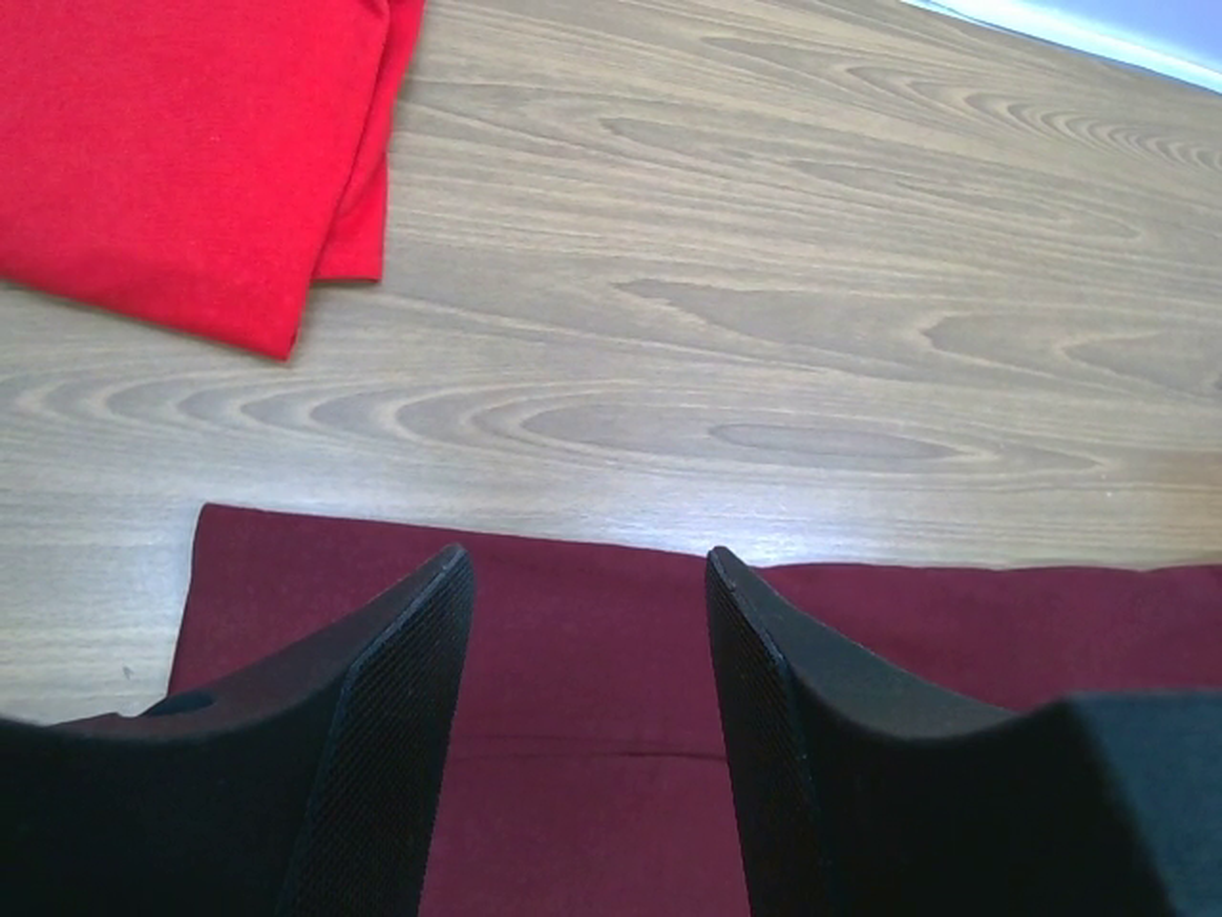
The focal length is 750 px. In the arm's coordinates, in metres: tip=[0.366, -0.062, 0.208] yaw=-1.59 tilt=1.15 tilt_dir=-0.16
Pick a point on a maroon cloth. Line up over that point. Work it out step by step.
Maroon cloth: at (587, 807)
Where the gripper would land: (465, 615)
Error right in the image ~ 0.055 m
Error up in the image ~ -0.080 m
Image right, in the arm's axes = (cos(yaw), sin(yaw)) = (cos(-1.59), sin(-1.59)) = (-0.019, -1.000)
Image up, in the arm's axes = (-sin(yaw), cos(yaw)) = (1.000, -0.019)
Move = error right * image right + error up * image up = 0.055 * (-0.019, -1.000) + (-0.080) * (1.000, -0.019) = (-0.081, -0.053) m
Target = tip + move = (0.366, -0.062) + (-0.081, -0.053) = (0.285, -0.115) m
Length of the move = sqrt((-0.081)**2 + (-0.053)**2) = 0.097 m
Lined up before moving (within 0.02 m)? 0.097 >= 0.02, so no
